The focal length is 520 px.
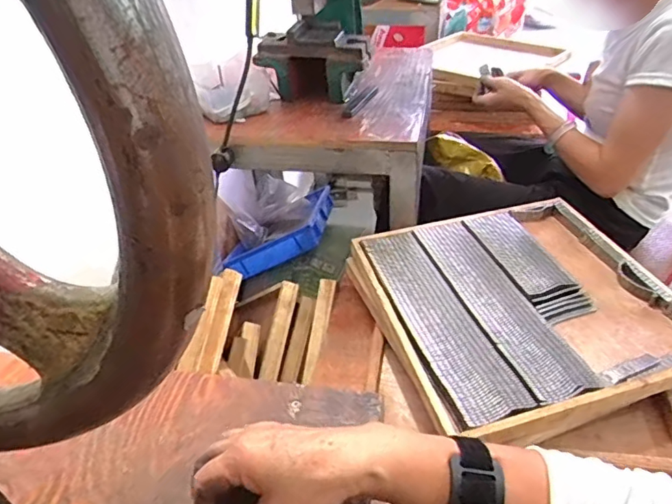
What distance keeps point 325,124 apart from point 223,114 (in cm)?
18.2

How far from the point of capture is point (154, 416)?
17.08 inches

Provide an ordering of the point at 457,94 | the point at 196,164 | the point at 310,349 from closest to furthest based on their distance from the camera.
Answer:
the point at 196,164, the point at 310,349, the point at 457,94

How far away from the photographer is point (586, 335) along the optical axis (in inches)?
26.35

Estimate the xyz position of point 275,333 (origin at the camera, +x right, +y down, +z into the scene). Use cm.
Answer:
(-9.9, 13.5, 86.2)

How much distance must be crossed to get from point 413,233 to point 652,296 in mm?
370

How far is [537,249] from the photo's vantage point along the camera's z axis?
80.8 centimetres

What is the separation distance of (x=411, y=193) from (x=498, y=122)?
0.653 m

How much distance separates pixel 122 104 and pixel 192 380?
0.352 meters

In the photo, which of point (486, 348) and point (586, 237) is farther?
point (586, 237)

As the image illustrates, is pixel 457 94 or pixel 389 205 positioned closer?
pixel 389 205

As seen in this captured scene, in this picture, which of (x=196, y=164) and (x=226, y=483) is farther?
(x=226, y=483)

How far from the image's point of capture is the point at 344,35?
3.305 ft

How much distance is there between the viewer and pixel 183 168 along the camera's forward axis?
17.0 centimetres

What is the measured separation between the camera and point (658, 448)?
0.597m

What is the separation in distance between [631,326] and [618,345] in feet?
0.161

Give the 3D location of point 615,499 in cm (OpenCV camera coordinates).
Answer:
(18.1, 16.1, 32.2)

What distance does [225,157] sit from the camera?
0.902m

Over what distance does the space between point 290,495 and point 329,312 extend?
0.541 meters

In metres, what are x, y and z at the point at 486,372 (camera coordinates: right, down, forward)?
(0.183, 0.146, 0.613)

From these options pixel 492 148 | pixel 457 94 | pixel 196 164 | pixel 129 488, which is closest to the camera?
pixel 196 164

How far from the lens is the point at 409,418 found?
2.173 ft

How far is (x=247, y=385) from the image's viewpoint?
17.80 inches
